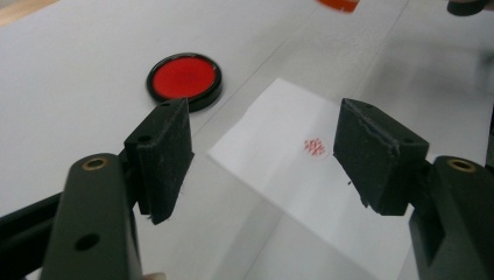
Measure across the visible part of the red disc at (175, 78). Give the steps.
Physical span ≈ 5.5 cm
Edge pixels: (154, 78), (214, 78)
Apparent span = 214 - 154 = 60 px
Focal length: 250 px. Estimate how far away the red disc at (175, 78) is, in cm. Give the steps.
Distance = focal length * physical span / apparent span = 250 * 5.5 / 60 = 22.9 cm
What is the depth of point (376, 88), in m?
0.237
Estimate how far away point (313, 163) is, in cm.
19.1
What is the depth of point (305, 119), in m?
0.216
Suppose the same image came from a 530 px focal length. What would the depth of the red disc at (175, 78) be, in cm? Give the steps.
Distance = focal length * physical span / apparent span = 530 * 5.5 / 60 = 48.6 cm
